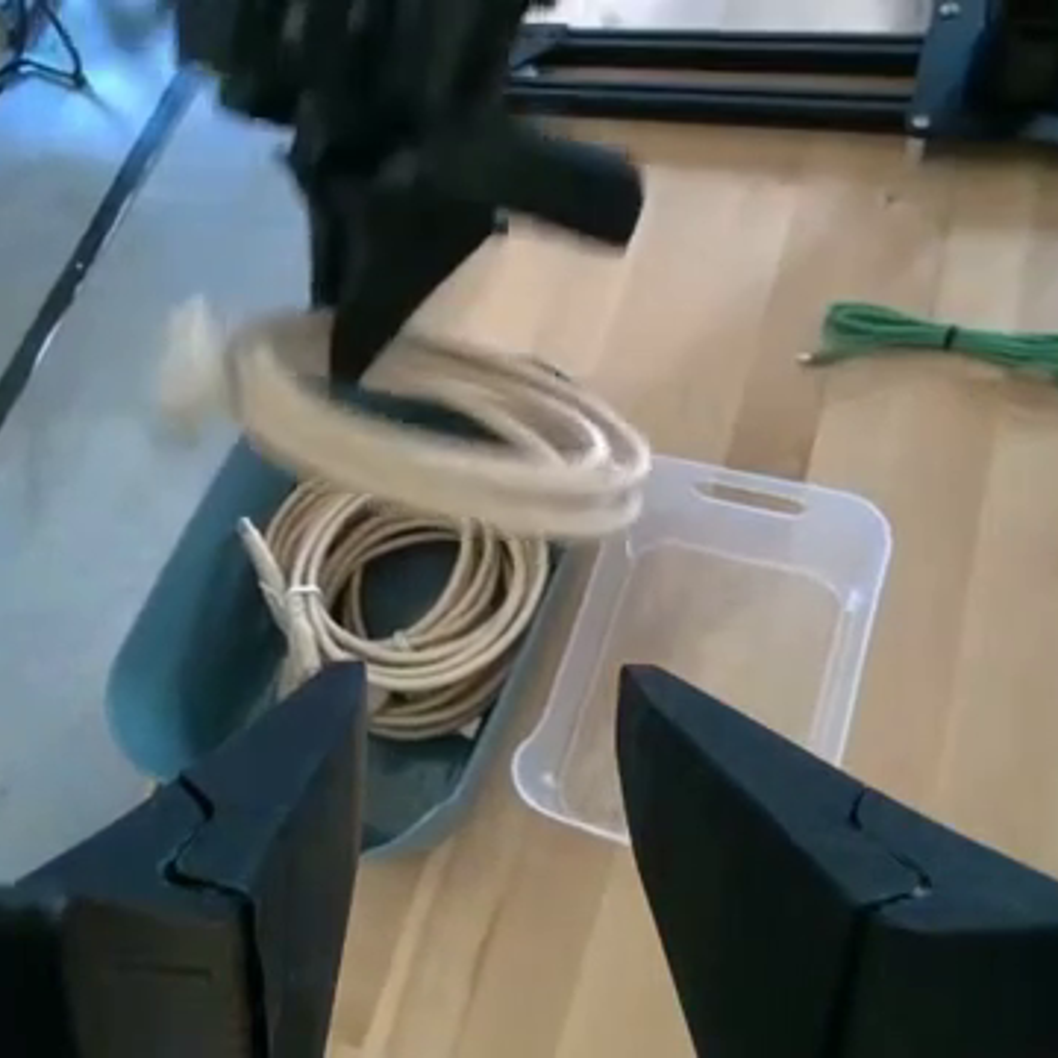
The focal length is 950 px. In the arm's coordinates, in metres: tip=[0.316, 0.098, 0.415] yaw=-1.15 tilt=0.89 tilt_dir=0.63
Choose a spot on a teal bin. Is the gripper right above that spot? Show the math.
Teal bin: at (204, 648)
Going straight down, the gripper lands at: (641, 989)
Offset right in the image ≈ -0.218 m
Offset up in the image ≈ 0.176 m
Image right, in the arm's axes = (cos(yaw), sin(yaw)) = (cos(-1.15), sin(-1.15)) = (0.408, -0.913)
Image up, in the arm's axes = (-sin(yaw), cos(yaw)) = (0.913, 0.408)
Move = offset right × image right + offset up × image up = -0.218 × (0.408, -0.913) + 0.176 × (0.913, 0.408) = (0.072, 0.271) m
New position = tip + move = (0.316, 0.098) + (0.072, 0.271) = (0.388, 0.369) m
Length of the move = √(0.072² + 0.271²) = 0.280 m
Lined up (within 0.02 m)? 0.280 ≥ 0.02, so no
